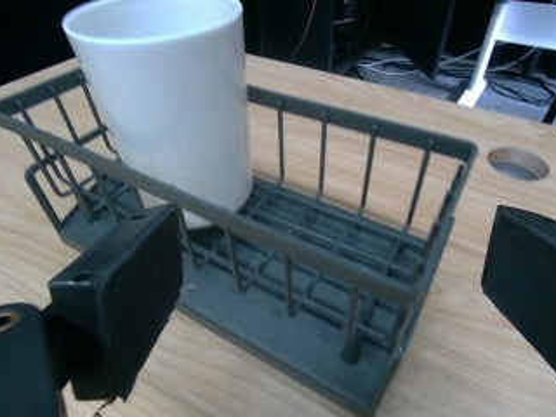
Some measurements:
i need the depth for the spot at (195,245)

about 22.7 cm

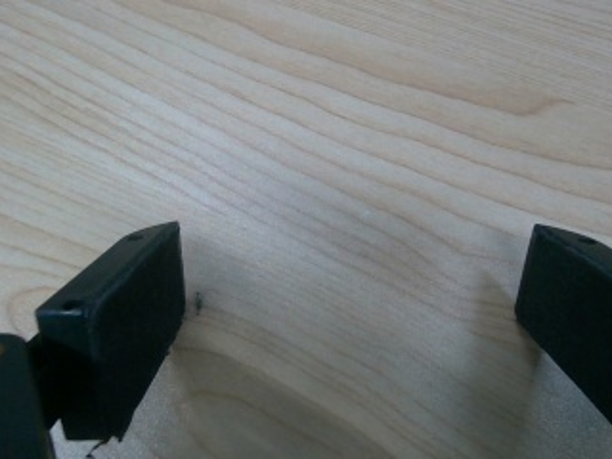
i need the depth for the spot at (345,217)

about 11.4 cm

